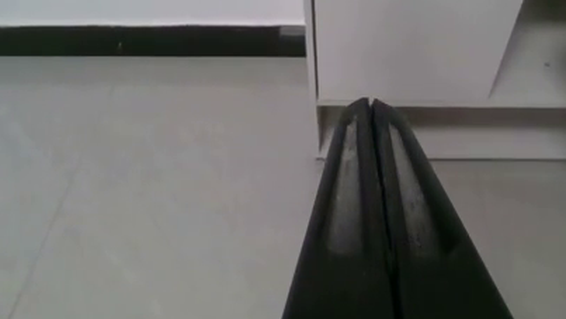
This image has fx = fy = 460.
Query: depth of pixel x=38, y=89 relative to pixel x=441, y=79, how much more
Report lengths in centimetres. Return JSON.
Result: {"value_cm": 30.6}
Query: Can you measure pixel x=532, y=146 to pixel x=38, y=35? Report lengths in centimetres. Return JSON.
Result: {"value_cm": 94.3}
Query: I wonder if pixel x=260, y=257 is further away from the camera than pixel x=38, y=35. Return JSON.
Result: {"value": false}
